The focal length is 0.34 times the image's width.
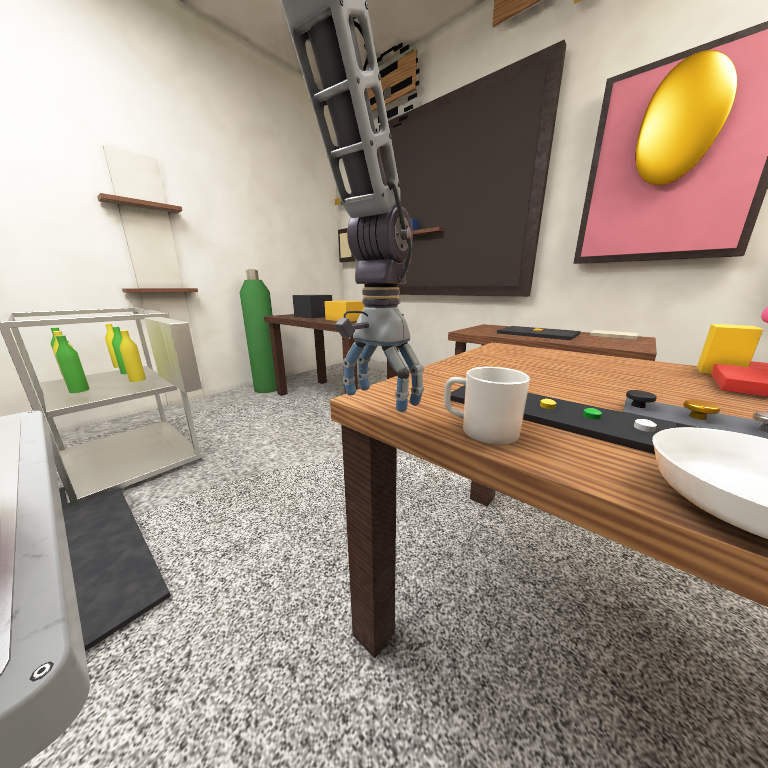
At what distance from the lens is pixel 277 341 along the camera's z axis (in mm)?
2659

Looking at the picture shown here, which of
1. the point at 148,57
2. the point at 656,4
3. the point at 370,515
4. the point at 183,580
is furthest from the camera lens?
the point at 148,57

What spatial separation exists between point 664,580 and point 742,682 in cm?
28.5

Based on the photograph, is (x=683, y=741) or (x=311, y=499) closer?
(x=683, y=741)

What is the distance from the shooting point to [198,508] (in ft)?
4.52

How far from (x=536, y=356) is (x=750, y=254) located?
5.742 feet

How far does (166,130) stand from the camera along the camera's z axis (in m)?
2.22

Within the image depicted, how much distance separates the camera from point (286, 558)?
1.12m

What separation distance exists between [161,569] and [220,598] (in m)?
0.29

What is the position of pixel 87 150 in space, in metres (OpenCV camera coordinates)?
(-1.960, -1.543, 1.946)

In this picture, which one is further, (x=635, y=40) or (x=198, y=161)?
(x=198, y=161)

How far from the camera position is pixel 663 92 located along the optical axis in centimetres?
159.1

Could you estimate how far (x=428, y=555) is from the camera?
113.1cm

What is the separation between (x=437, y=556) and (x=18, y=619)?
1212mm

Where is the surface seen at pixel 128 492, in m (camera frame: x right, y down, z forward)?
(-1.291, 0.548, 1.488)

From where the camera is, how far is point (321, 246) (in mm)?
3428

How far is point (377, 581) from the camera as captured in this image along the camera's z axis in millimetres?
741

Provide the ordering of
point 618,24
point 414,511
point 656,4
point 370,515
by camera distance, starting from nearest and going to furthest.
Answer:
point 370,515
point 414,511
point 656,4
point 618,24

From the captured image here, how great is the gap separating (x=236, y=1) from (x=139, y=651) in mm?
3794

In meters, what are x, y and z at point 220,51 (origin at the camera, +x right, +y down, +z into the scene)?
(-1.315, -2.674, 2.367)

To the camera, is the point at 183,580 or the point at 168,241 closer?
the point at 183,580

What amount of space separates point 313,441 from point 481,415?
1687mm

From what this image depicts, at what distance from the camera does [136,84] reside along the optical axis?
2054 mm
